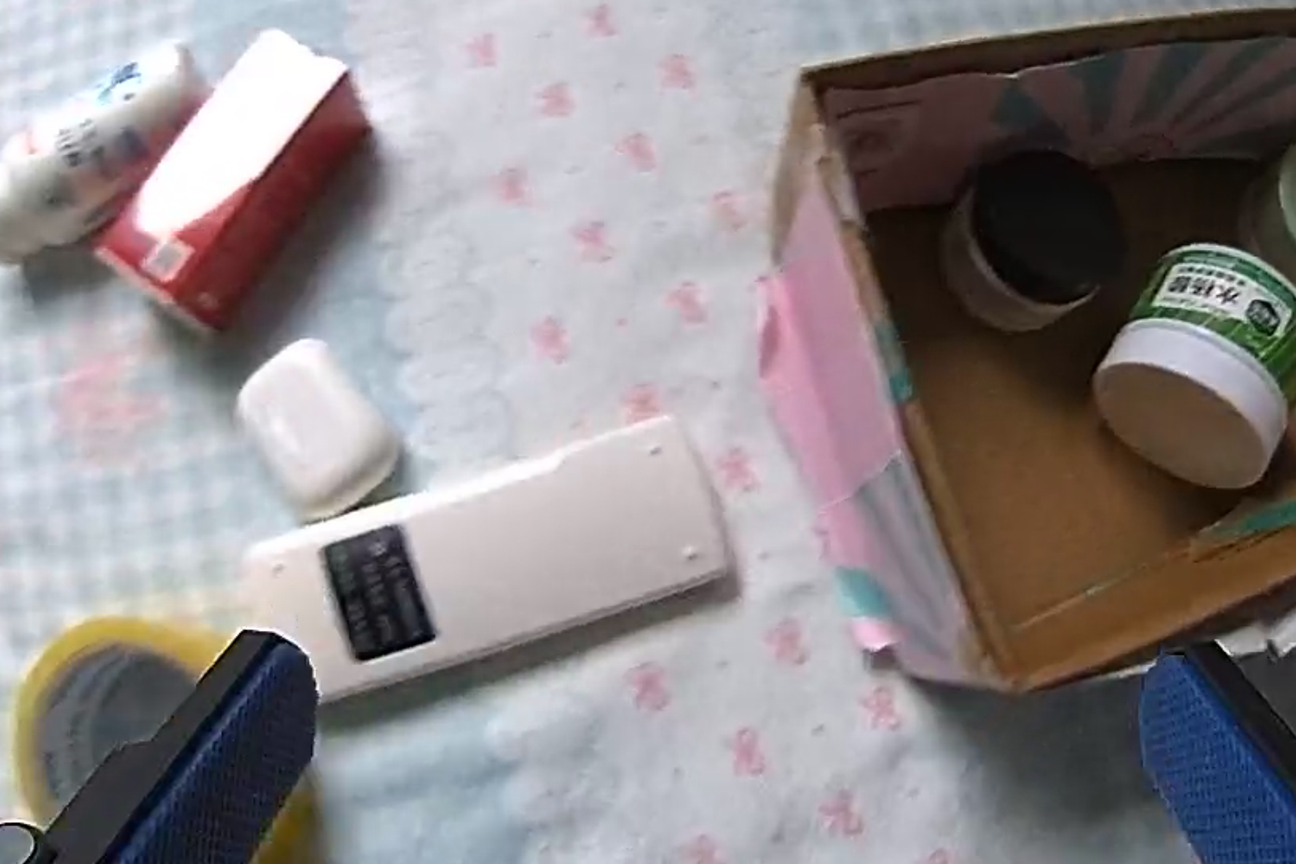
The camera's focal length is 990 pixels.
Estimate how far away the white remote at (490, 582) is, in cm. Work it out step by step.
Physical span ≈ 5.7 cm
Edges: (459, 482), (512, 651)
Apparent span = √((512 - 459)² + (651 - 482)²) = 177 px
Distance from the camera = focal length × physical span / apparent span = 990 × 5.7 / 177 = 31.9 cm
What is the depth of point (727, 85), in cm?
37.1
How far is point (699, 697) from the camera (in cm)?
30.9
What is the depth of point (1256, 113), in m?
0.341
